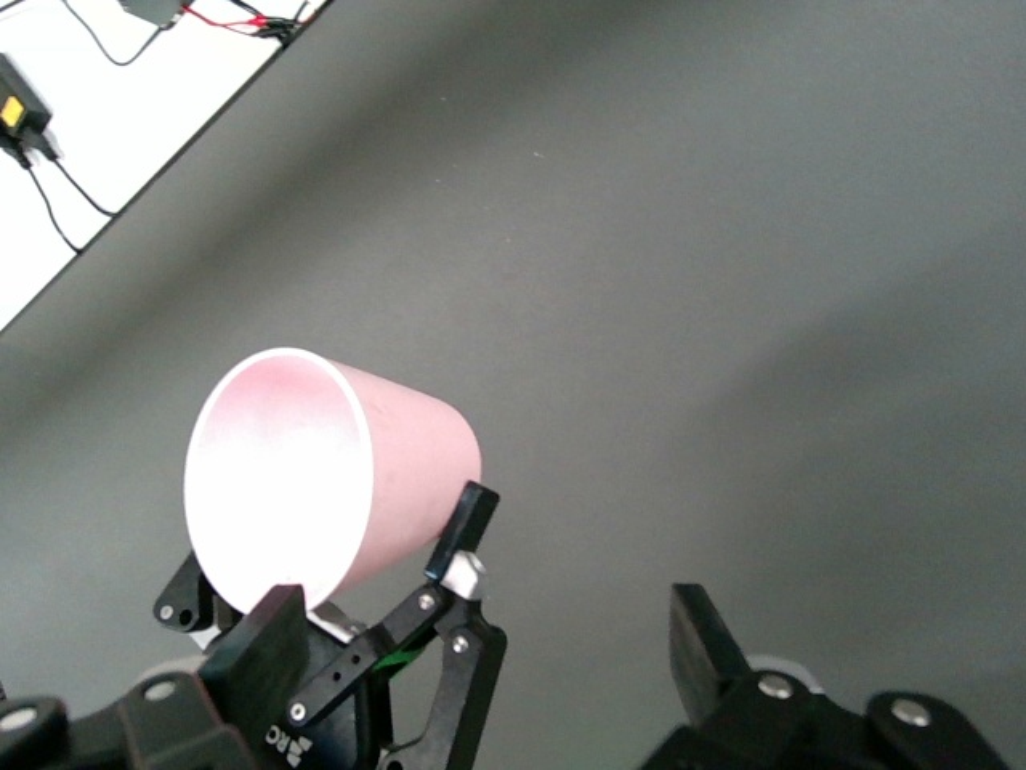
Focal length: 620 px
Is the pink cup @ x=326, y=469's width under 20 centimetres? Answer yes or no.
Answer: yes
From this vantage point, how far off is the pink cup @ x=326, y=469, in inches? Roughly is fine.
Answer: Close to 9 inches.
